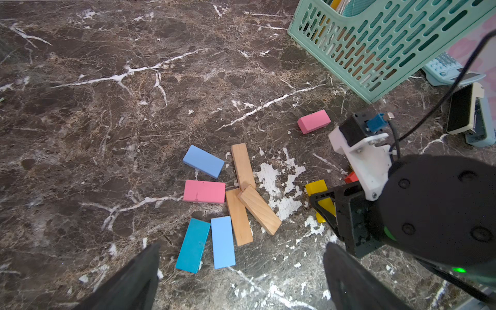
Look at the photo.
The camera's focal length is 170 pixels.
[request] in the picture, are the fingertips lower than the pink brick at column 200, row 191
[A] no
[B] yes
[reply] [B] yes
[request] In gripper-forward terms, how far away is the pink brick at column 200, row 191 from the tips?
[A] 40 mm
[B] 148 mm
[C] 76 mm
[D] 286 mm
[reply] [B] 148 mm
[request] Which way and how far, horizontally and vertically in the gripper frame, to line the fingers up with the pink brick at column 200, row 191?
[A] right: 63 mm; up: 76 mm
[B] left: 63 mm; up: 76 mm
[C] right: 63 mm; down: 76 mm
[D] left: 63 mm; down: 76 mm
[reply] [D] left: 63 mm; down: 76 mm
